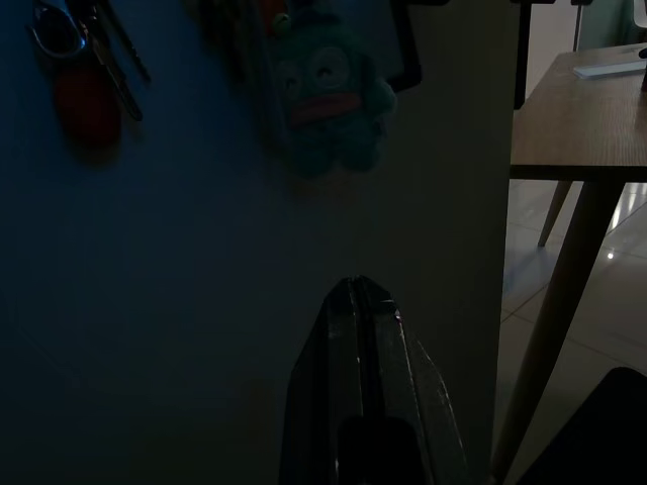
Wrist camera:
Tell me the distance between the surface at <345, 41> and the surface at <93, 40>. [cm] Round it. about 13 cm
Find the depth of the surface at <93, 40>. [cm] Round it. about 18 cm
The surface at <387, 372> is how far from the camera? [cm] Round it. about 8 cm
